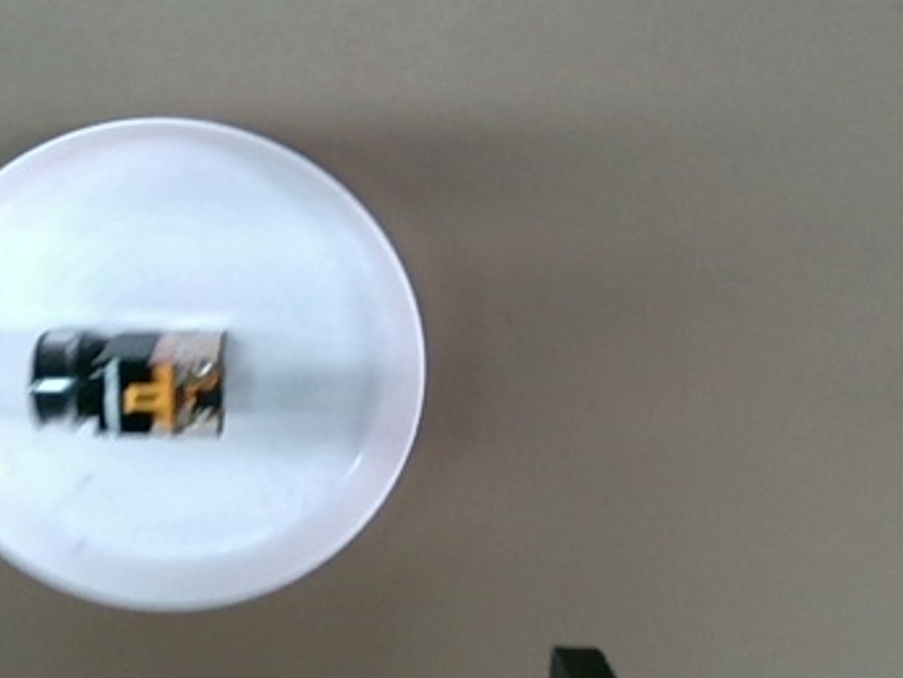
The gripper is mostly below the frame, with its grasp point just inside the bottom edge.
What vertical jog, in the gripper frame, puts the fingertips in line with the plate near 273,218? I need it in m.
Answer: up: 0.066
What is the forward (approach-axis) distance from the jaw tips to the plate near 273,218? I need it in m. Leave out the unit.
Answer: 0.210
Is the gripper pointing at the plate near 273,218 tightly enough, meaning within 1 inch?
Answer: nope
